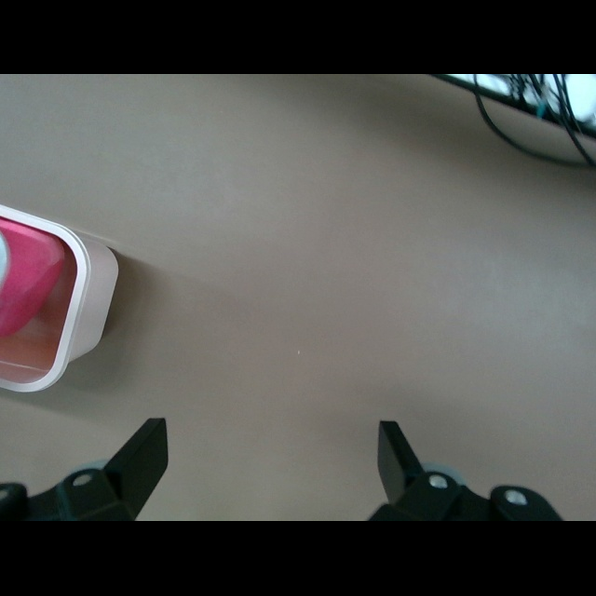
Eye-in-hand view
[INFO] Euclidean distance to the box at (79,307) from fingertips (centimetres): 42.1
